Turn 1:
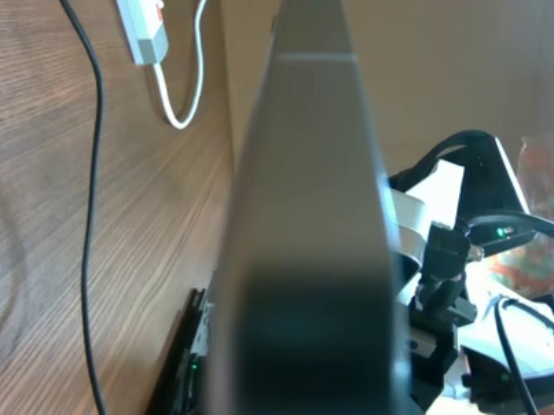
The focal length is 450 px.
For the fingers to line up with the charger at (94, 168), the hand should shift eighteen centimetres to the left.
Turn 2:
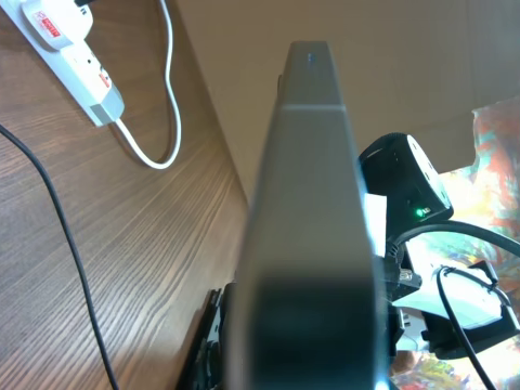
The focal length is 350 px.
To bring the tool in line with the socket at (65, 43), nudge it left.
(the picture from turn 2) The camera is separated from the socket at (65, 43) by thirty-six centimetres.
